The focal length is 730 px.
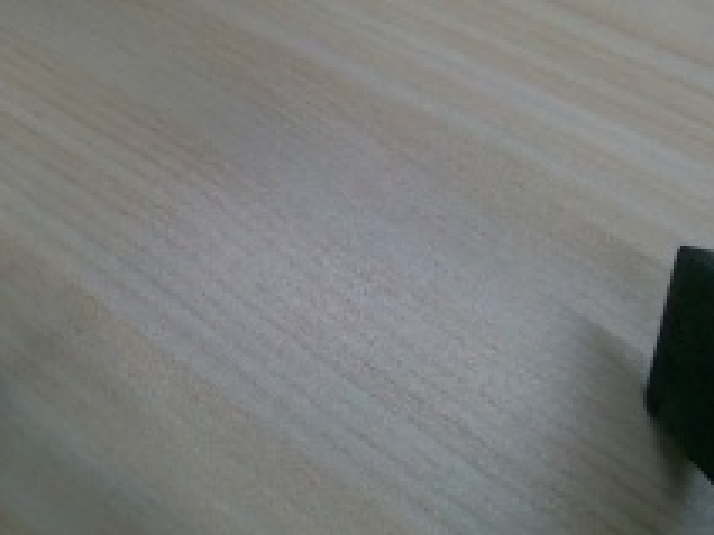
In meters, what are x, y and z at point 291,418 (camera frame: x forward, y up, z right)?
(0.098, -0.020, -0.009)

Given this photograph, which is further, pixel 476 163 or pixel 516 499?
pixel 476 163

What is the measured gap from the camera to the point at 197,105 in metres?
0.116

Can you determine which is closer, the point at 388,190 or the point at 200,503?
the point at 200,503

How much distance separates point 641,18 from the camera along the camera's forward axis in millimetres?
136

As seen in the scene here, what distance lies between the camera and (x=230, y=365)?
3.94 inches

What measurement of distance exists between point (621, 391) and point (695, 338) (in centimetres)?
2.5

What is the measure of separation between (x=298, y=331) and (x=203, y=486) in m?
0.024

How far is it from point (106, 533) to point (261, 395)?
1.02 inches

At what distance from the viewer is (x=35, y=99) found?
0.112m

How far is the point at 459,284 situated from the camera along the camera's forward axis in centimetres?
11.0

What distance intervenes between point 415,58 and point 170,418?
0.237 feet

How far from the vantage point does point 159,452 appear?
0.094 metres

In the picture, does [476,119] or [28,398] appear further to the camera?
[476,119]

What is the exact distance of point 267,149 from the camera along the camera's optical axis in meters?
0.115

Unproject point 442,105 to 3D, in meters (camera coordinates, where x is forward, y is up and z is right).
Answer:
(0.123, 0.027, 0.014)

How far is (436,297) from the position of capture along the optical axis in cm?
10.9

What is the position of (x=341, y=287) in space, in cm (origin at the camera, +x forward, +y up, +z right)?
(10.7, -0.3, -0.3)

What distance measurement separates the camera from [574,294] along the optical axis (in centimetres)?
11.2

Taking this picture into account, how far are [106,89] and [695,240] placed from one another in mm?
95
